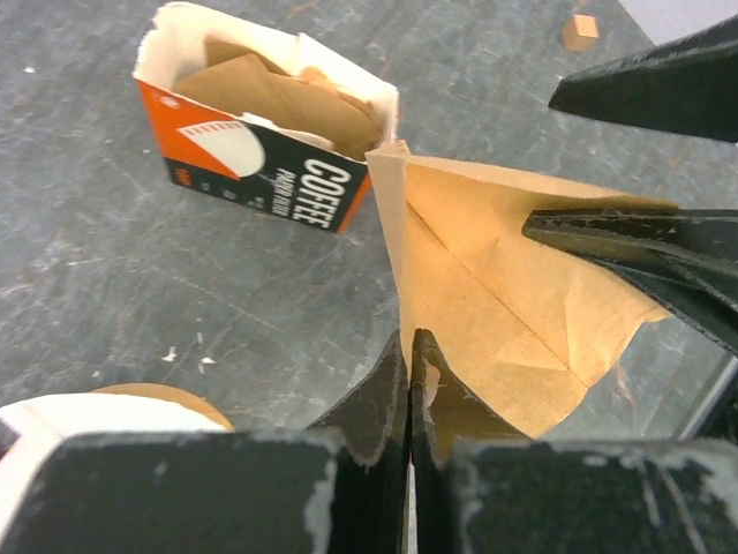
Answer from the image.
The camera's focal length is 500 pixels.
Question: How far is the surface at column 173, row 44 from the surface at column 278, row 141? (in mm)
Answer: Approximately 89 millimetres.

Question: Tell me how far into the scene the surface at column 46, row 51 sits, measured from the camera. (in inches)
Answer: That's 15.5 inches.

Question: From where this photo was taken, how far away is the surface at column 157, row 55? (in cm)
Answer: 29.5 centimetres or so.

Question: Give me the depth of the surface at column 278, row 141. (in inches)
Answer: Roughly 11.4 inches.

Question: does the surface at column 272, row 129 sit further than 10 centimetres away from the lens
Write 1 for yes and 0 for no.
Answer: 1

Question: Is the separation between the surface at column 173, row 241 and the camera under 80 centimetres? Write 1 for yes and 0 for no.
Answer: 1

